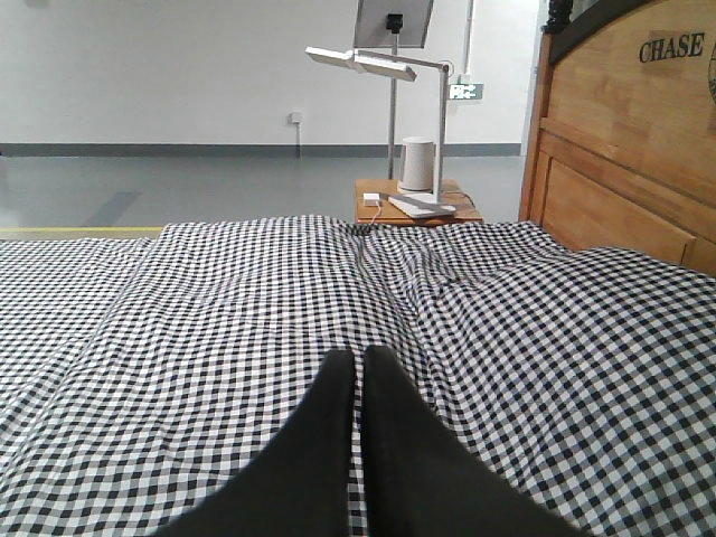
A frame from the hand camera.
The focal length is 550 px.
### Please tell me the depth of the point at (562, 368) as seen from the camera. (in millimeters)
approximately 730 mm

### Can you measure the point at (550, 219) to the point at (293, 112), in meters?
approximately 3.317 m

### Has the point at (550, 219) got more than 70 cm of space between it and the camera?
yes

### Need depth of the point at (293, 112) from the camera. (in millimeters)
approximately 4418 mm

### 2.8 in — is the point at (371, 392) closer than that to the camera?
no

